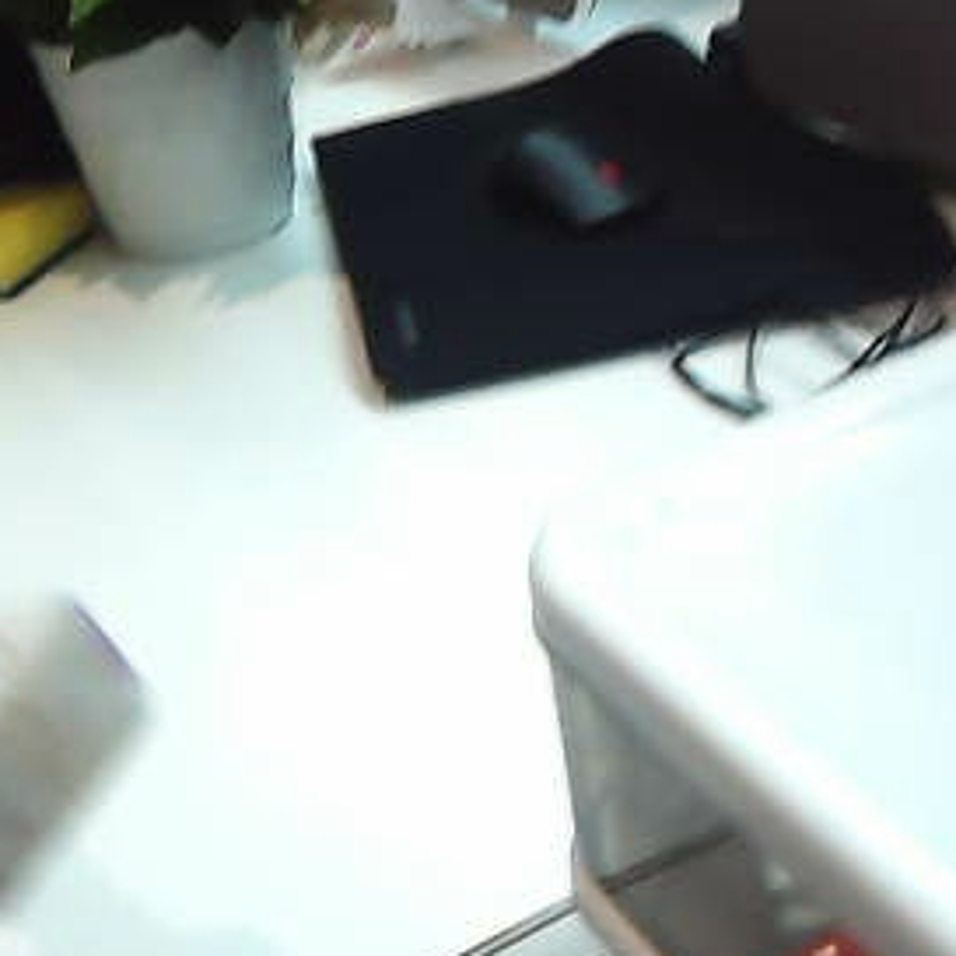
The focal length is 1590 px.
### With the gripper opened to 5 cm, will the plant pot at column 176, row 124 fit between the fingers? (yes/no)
No

